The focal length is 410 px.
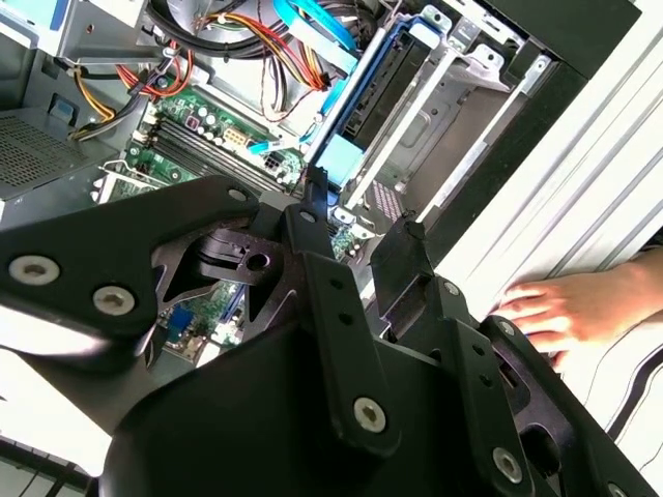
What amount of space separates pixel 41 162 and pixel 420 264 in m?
0.334

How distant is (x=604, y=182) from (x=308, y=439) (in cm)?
45.1

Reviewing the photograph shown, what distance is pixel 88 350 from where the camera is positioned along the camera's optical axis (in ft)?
0.199

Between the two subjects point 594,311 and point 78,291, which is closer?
point 78,291

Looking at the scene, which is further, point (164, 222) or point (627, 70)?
point (627, 70)

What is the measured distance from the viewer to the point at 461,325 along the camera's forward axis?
0.099 meters

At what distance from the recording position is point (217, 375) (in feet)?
0.216

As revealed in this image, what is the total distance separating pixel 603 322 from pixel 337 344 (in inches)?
17.69

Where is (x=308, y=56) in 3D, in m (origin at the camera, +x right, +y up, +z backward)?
(-0.016, 0.143, -0.307)

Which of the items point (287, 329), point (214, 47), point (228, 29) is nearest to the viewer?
point (287, 329)

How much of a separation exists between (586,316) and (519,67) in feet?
1.044

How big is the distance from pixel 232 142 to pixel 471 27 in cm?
23.3

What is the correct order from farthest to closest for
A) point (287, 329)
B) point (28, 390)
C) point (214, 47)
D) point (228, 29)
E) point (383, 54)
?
point (228, 29) > point (214, 47) > point (383, 54) > point (287, 329) > point (28, 390)

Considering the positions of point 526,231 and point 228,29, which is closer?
point 228,29

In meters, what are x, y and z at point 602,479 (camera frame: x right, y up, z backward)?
(0.054, -0.046, -0.080)

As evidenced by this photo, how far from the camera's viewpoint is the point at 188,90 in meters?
0.374

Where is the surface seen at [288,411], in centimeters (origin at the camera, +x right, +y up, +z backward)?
(-0.7, -2.7, -6.6)

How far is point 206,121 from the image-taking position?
0.380m

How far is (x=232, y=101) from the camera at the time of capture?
15.12 inches

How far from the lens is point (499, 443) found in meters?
0.072

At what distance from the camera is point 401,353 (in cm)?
8.9

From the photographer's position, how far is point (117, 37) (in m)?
0.278

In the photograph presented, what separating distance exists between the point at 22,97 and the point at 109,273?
0.437m
